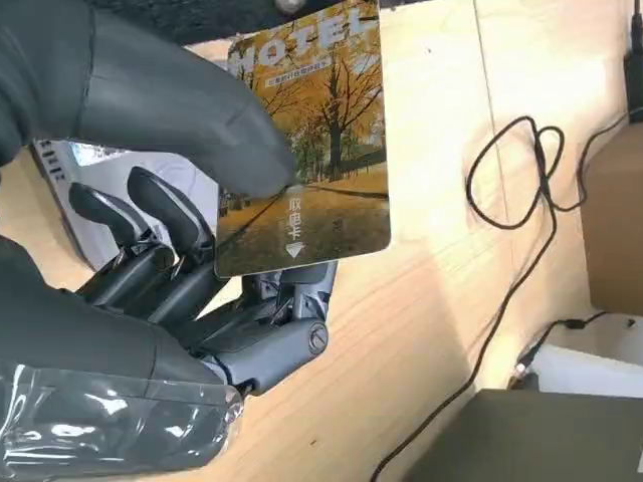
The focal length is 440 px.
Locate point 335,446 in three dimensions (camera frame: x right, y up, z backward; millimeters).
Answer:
(11, -171, -360)

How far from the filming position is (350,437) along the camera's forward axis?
14.62 inches

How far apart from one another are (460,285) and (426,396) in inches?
4.64

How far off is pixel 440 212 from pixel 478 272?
0.101 m

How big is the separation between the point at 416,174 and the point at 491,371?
274 millimetres

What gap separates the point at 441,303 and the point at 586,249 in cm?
36.6

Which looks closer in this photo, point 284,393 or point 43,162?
point 43,162

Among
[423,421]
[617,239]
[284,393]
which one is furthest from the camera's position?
[617,239]

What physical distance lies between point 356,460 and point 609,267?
1.642 ft

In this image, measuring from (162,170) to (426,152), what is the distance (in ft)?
0.835

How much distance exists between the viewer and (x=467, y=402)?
49.2 cm

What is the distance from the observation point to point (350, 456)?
1.227ft

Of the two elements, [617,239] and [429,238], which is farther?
[617,239]

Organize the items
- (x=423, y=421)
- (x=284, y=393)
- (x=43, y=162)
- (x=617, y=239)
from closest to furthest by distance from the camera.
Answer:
(x=43, y=162), (x=284, y=393), (x=423, y=421), (x=617, y=239)

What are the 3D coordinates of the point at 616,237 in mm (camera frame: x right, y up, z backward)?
(410, 5, -630)

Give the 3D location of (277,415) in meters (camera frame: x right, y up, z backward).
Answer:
(-0.032, -0.128, -0.316)

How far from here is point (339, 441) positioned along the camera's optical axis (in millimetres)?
363

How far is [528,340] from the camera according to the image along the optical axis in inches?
22.88

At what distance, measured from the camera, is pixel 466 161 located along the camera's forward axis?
0.444m

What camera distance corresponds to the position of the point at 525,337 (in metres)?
0.575

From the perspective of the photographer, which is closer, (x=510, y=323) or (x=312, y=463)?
(x=312, y=463)

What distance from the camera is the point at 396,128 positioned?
0.372m

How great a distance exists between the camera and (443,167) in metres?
0.421
